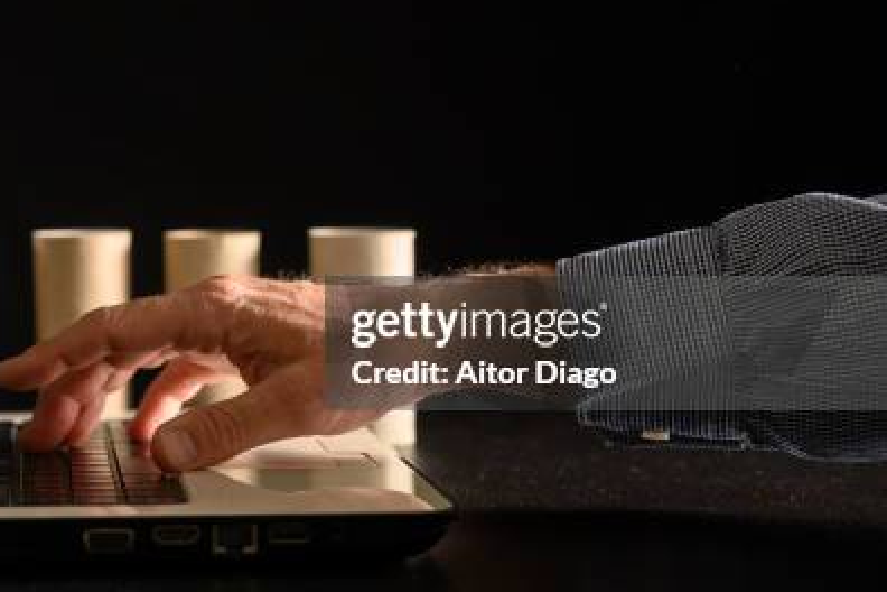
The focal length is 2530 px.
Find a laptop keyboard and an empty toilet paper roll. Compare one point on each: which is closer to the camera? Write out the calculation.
Laptop keyboard: pixel (21, 472), depth ~ 91.4 cm
Empty toilet paper roll: pixel (368, 265), depth ~ 109.9 cm
Depths: 91.4 < 109.9
Closer to the camera: laptop keyboard
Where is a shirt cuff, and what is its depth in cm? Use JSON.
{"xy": [657, 339], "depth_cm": 93.3}
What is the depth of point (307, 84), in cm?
124.4
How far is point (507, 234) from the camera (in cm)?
125.2
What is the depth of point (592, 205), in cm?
124.9
